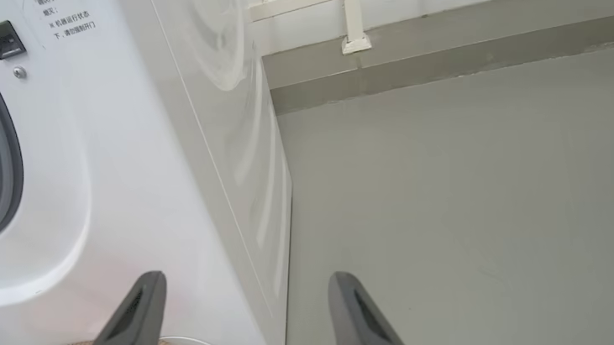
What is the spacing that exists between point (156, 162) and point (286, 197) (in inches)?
17.65

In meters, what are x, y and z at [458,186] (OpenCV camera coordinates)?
(0.264, 0.029, 0.780)

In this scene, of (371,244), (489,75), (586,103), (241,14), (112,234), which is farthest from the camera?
(489,75)

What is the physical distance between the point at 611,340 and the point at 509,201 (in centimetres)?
26.4

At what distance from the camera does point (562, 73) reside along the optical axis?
1033mm

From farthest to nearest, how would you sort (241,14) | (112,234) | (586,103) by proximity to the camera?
(586,103)
(241,14)
(112,234)

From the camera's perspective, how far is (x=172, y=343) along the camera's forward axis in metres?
0.440

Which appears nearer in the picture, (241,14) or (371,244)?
(241,14)

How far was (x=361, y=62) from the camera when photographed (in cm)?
110.4

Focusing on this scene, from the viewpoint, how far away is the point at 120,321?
7.8 centimetres

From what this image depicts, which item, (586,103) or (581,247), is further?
(586,103)

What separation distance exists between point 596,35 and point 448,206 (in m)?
0.651

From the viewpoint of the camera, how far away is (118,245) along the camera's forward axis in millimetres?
359

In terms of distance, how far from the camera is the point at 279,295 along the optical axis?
566 millimetres

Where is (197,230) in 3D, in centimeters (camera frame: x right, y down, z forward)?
(-9.6, 5.2, 35.0)

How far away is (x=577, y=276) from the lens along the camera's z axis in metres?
0.586

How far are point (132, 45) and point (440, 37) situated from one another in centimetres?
100.9

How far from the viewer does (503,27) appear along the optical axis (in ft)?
3.610

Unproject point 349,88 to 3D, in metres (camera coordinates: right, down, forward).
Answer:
(0.105, -0.209, 1.103)

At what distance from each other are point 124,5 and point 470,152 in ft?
2.423

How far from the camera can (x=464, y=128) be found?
93.0 centimetres

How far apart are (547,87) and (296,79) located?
0.555 meters

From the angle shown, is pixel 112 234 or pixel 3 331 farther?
pixel 3 331
